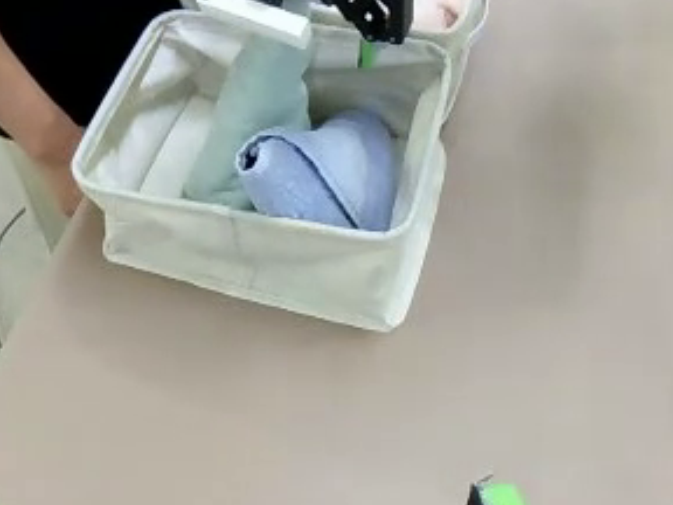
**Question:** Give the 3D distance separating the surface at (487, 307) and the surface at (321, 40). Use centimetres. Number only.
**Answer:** 27.6

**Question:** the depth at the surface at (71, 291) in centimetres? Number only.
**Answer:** 72.9

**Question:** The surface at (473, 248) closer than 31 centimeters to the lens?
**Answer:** no

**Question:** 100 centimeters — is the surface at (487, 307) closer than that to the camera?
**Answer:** yes

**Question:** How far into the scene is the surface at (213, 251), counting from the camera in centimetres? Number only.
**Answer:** 68.6

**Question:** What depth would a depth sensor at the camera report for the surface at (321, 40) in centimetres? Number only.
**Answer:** 74.4

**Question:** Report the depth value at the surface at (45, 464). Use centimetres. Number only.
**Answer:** 64.4

